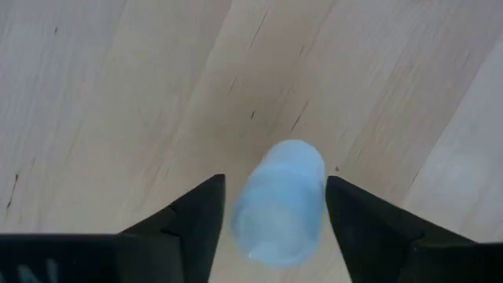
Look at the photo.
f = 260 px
Under 5.9 cm from my fingertips to the small bottle? True or false?
true
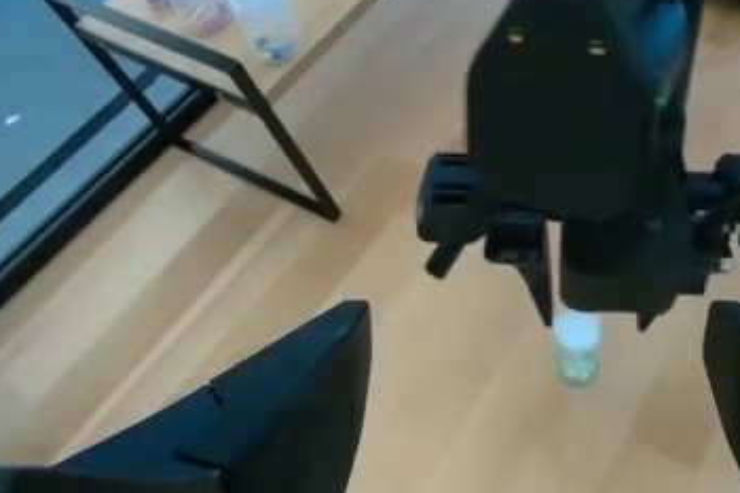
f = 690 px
Under 67 cm from my fingertips to the small translucent bottle at (578,329)? True or false?
true
